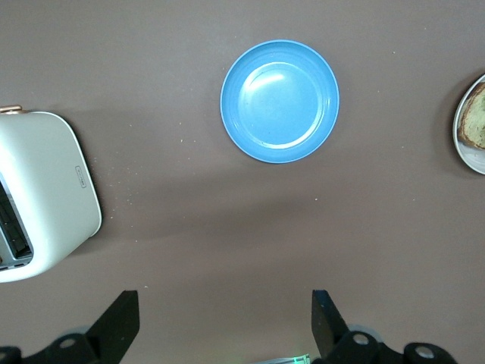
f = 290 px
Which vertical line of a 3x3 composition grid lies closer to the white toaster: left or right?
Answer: left
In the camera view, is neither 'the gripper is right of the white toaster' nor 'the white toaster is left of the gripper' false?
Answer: yes
